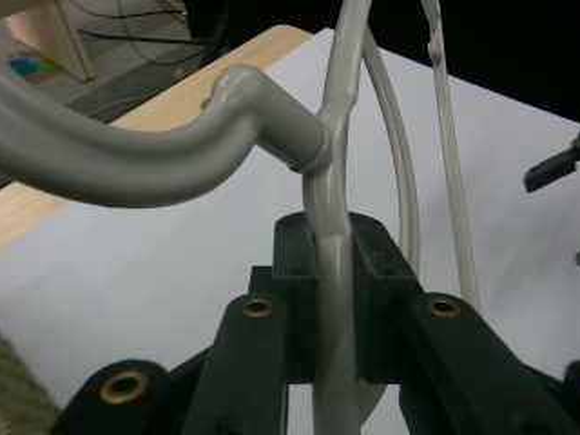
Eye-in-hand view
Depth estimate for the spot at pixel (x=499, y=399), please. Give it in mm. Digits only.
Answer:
50
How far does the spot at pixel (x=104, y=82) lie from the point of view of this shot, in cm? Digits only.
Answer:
168.7
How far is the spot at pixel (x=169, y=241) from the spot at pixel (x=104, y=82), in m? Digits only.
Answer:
1.586
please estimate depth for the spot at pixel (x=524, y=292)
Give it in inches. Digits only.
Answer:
14.3
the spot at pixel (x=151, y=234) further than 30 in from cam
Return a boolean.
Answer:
false
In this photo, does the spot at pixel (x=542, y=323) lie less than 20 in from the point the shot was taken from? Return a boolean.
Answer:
true
